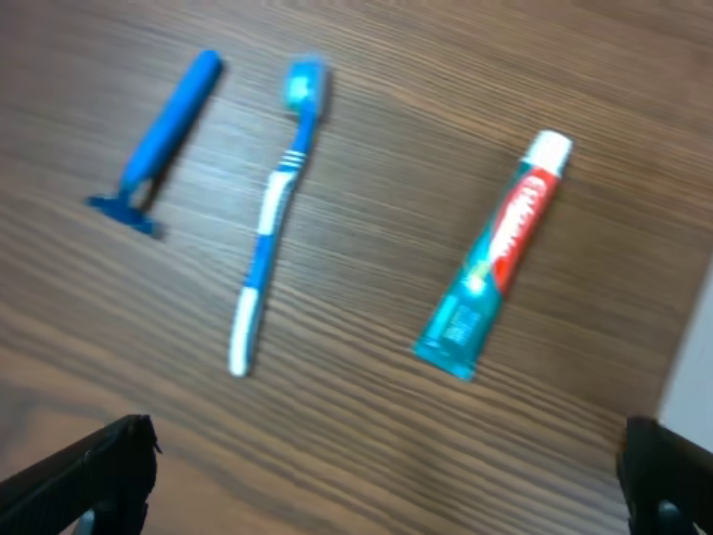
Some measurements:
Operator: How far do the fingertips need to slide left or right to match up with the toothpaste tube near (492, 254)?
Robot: I'd say 5.6 cm to the right.
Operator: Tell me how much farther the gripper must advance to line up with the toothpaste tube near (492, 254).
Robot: I'd say 16.7 cm.
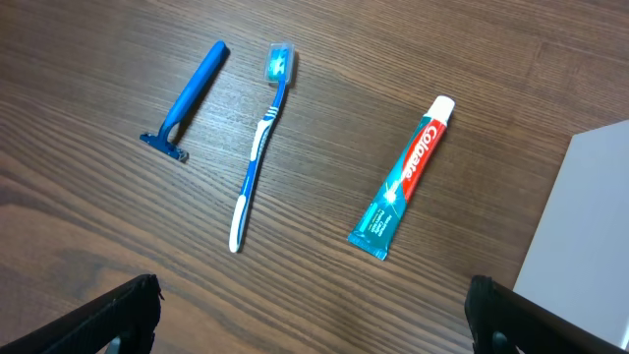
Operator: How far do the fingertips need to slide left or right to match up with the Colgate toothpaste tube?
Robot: I'd say 7.4 cm to the right.
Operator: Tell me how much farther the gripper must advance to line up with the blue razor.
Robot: I'd say 20.7 cm.
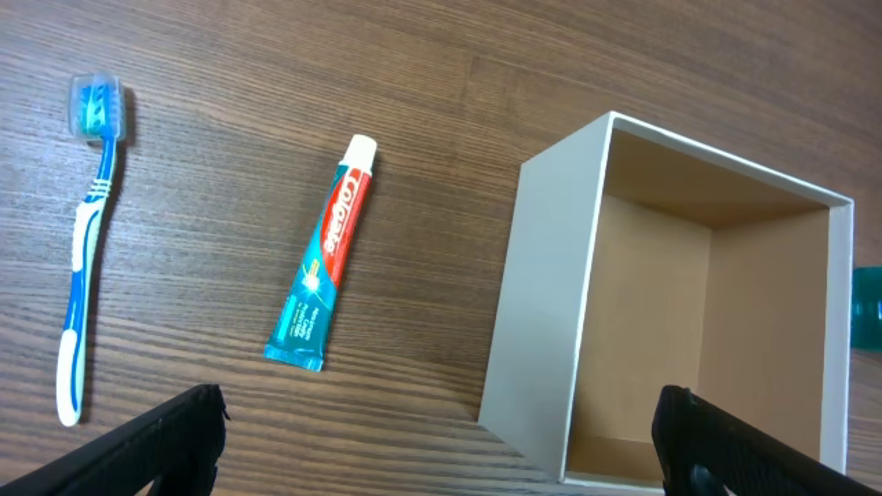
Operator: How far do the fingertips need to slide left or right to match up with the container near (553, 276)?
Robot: I'd say 6.1 cm to the right.
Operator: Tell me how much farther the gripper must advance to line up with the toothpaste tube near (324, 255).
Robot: I'd say 16.3 cm.
